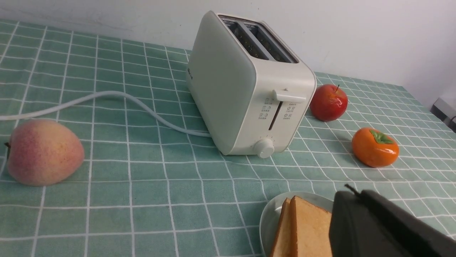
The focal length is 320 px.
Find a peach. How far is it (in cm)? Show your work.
Location: (46, 150)
Edge pixels: (41, 119), (48, 184)
Size in the image = √((48 - 41)² + (184 - 119)²) = 65 px
Physical size ≈ 7.3 cm
Depth = focal length × physical size / size in the image = 320 × 7.3 / 65 = 35.9 cm
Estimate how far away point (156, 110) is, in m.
0.56
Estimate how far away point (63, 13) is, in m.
0.66
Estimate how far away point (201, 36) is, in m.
0.56
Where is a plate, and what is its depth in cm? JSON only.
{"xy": [273, 208], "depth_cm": 46.0}
